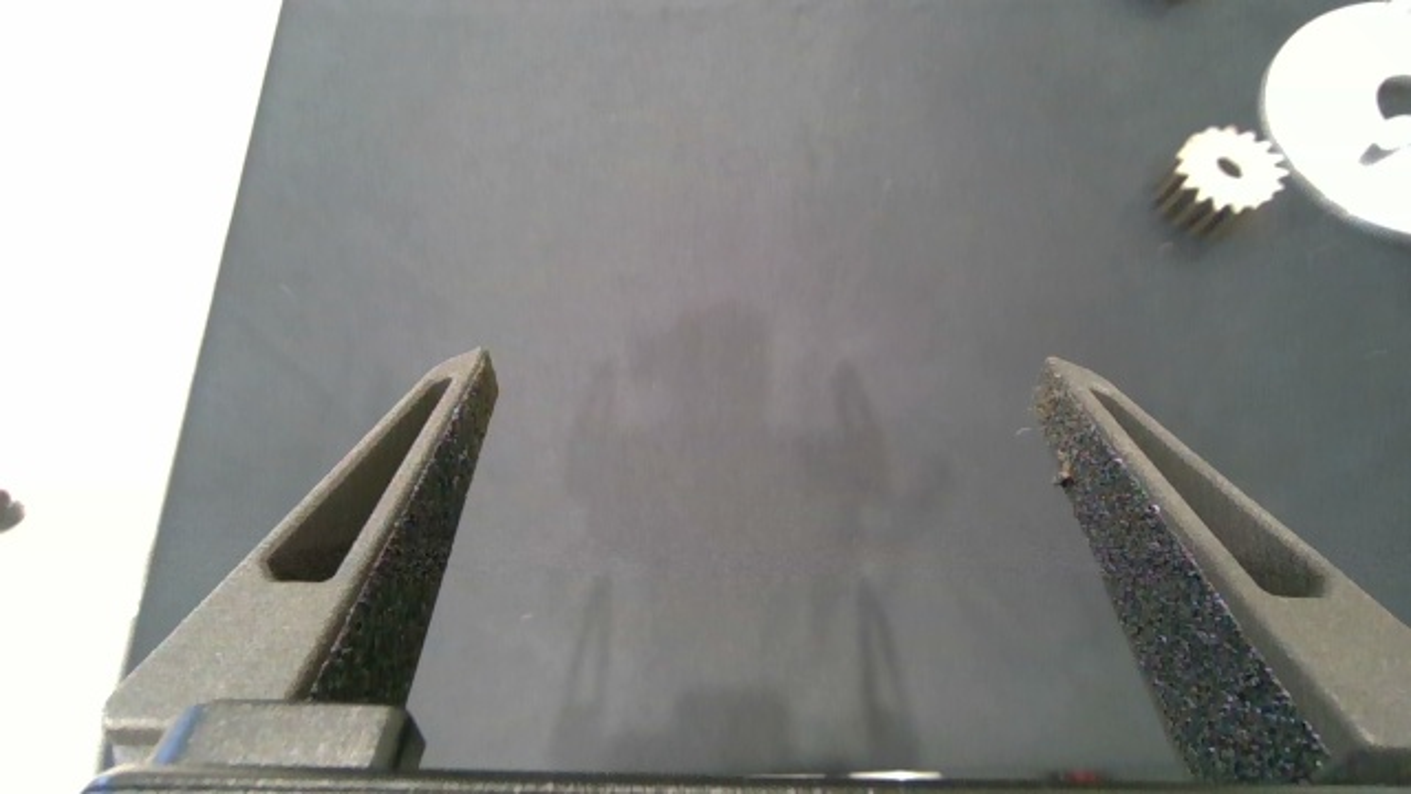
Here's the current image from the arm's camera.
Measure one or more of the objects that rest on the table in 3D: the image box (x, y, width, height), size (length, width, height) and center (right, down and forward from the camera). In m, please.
- small metal gear: [1157, 126, 131, 108]; [0.047, 0.040, 0.023]; [0.230, -0.095, 0.322] m

